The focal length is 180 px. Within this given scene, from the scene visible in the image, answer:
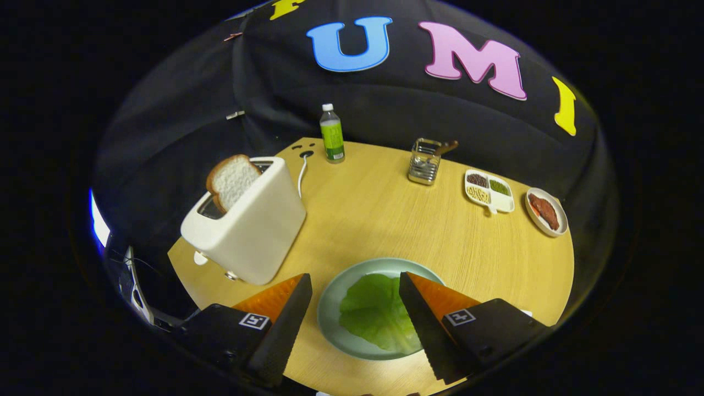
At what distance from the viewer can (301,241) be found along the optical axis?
1.132 feet

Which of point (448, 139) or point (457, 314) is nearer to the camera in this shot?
point (457, 314)

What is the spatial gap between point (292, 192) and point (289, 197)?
0.015 m

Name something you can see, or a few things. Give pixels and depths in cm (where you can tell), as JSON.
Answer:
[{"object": "metal caddy", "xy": [424, 161], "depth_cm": 41.7}, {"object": "leafy greens", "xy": [374, 313], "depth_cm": 21.3}, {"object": "bottle", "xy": [332, 134], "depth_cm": 48.5}, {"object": "divided dish", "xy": [490, 192], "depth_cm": 38.7}, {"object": "white toaster", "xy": [247, 226], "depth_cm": 21.0}, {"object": "small dish", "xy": [545, 211]}]

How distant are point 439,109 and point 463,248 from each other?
492 mm

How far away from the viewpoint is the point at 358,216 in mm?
390

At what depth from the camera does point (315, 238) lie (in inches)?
13.73

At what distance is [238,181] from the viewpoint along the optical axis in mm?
224

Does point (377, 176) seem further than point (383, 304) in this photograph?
Yes

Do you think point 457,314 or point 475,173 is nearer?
point 457,314

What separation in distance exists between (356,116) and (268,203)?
0.542m

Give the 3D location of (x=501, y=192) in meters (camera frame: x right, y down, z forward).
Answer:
(0.404, -0.040, 0.387)

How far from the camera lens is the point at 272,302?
0.306ft

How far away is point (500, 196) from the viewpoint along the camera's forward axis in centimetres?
37.5

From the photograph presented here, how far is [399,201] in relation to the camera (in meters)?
0.418

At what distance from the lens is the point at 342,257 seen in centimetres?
31.5

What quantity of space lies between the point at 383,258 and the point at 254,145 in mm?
918

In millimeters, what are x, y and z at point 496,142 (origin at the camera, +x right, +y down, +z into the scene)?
(483, -249, 450)
